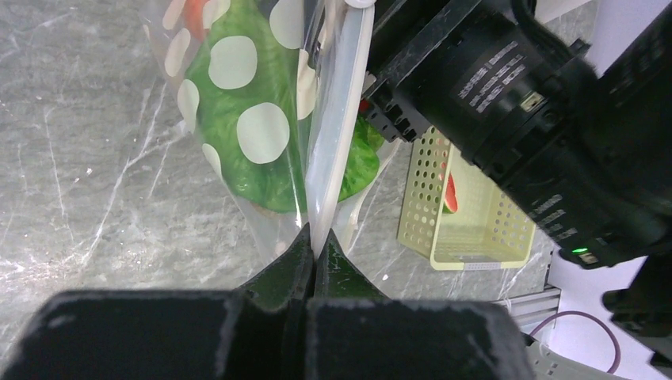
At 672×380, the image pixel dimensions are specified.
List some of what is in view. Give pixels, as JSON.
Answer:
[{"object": "zip-top bag", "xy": [238, 119]}, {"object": "zipper", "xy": [336, 127]}]

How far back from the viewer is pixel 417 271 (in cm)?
54.0

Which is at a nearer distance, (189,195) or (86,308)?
(86,308)

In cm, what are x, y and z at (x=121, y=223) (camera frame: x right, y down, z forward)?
(-21.4, 3.2, 34.0)

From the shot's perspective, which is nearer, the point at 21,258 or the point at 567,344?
the point at 21,258

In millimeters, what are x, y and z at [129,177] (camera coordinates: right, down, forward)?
(-204, -14, 337)

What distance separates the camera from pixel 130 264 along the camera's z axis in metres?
0.350

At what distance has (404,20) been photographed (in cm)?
14.8

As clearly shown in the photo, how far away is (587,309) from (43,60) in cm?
95.5

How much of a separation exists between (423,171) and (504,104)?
1.108 feet

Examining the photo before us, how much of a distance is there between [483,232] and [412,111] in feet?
1.607

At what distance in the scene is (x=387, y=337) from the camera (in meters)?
0.032

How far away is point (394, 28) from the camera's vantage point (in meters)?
0.149

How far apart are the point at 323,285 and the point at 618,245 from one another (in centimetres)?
11.2

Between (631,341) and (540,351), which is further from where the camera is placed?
(631,341)

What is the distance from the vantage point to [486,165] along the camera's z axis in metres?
0.146

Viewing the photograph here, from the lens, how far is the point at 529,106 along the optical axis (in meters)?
0.129

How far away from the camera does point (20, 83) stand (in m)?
0.289
